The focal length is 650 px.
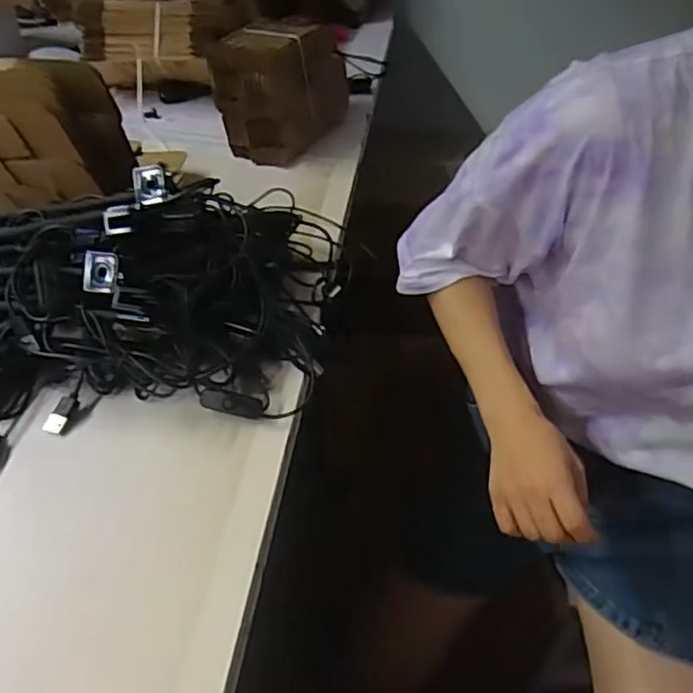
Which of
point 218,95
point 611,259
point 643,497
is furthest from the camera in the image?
point 218,95

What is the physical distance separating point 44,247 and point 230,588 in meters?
0.287

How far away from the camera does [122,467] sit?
438mm

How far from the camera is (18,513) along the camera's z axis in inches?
15.94

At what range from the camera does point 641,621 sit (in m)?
0.631

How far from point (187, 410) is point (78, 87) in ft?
0.991

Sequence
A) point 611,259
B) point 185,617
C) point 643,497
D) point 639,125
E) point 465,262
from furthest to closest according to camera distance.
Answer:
point 643,497 → point 465,262 → point 611,259 → point 639,125 → point 185,617

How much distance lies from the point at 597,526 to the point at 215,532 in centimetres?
46.0

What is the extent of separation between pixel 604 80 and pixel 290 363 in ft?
0.974

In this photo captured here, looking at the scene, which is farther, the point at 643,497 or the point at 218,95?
the point at 218,95

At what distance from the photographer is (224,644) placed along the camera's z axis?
343 millimetres

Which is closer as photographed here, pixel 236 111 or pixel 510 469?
pixel 510 469

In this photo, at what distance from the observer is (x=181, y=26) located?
0.875m

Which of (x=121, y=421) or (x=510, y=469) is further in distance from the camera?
(x=510, y=469)

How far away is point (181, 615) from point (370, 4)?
1388 mm

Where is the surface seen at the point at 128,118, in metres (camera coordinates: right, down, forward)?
(-0.296, -0.310, 0.877)

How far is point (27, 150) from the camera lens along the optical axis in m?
0.543

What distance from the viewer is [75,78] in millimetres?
550

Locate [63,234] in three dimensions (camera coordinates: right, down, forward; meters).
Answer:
(-0.218, -0.086, 0.497)

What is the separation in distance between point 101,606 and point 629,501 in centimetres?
54.1

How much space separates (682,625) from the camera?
2.058ft

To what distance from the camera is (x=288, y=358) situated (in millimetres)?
507

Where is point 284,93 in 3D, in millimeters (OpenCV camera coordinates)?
(-73, -298, 762)
